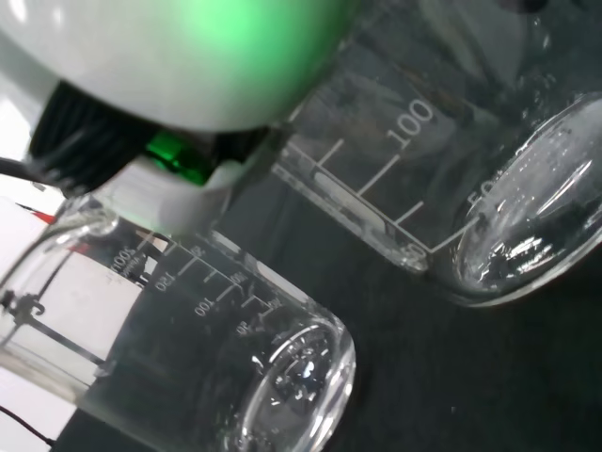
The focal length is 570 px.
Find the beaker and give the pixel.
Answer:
(441, 170)

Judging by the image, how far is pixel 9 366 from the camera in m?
0.15

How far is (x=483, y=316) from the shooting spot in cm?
15.0

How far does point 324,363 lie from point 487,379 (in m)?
0.06

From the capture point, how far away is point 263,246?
33.1cm

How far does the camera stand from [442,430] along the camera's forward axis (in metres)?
0.14

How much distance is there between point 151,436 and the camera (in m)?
0.17

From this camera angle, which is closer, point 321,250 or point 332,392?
point 332,392

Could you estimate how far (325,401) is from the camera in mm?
177

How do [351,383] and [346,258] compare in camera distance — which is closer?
[351,383]

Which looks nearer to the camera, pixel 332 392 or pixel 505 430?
pixel 505 430

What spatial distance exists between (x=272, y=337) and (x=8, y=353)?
0.273 feet

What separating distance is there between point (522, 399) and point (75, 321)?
11.4 centimetres

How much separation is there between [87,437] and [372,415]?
285 mm

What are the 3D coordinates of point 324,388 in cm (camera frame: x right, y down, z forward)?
(0.6, 5.1, 18.0)

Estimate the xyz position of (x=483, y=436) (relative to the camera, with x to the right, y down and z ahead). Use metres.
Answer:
(0.039, 0.046, 0.127)

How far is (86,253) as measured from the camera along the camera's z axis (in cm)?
14.4

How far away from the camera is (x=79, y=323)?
0.518 ft
